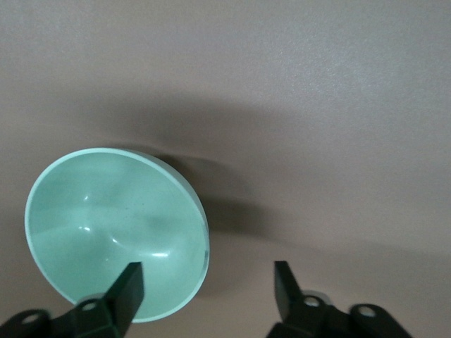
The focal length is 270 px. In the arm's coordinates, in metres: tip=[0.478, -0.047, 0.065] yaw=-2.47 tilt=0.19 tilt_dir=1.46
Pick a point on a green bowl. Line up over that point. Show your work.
Green bowl: at (107, 208)
Where the gripper would land: (224, 221)
Offset right in the picture ≈ -0.100 m
Offset up in the picture ≈ 0.011 m
Picture right, in the arm's axes = (cos(yaw), sin(yaw)) = (cos(-2.47), sin(-2.47)) = (-0.783, -0.622)
Picture up, in the arm's axes = (-sin(yaw), cos(yaw)) = (0.622, -0.783)
Move = offset right × picture right + offset up × picture up = -0.100 × (-0.783, -0.622) + 0.011 × (0.622, -0.783) = (0.085, 0.054) m
New position = tip + move = (0.478, -0.047) + (0.085, 0.054) = (0.563, 0.007) m
Distance to move = √(0.085² + 0.054²) = 0.101 m
Lined up before the move (within 0.02 m)? 0.101 ≥ 0.02, so no
